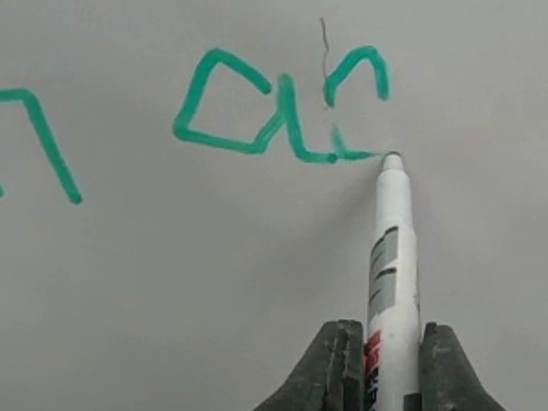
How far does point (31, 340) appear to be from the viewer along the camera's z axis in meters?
0.221

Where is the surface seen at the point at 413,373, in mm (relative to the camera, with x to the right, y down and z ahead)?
(23, 28, 130)

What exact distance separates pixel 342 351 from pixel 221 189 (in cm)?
8.1

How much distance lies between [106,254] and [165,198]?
22mm

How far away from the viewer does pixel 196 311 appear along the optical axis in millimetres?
216

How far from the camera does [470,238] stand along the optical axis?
0.204 m

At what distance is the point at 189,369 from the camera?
0.227 metres

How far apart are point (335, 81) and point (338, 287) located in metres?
0.059

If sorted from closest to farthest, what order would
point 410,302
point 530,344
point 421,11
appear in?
point 410,302, point 421,11, point 530,344

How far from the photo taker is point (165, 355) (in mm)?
225

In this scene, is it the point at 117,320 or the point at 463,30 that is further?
the point at 117,320

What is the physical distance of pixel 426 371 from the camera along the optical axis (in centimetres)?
11.5

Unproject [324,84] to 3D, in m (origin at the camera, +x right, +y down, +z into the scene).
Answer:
(0.012, -0.027, 0.182)

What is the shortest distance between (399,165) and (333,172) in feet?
0.054

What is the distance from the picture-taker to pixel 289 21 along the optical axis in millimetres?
174

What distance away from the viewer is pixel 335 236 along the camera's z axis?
204 millimetres

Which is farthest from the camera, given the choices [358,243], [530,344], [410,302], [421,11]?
[530,344]

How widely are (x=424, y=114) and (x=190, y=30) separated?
5.5 centimetres

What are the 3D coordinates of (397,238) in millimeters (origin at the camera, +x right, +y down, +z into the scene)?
(25, 7, 160)

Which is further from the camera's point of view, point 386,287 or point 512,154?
point 512,154

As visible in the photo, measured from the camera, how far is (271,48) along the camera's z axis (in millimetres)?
177

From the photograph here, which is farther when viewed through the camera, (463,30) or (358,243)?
(358,243)

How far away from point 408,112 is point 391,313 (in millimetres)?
60
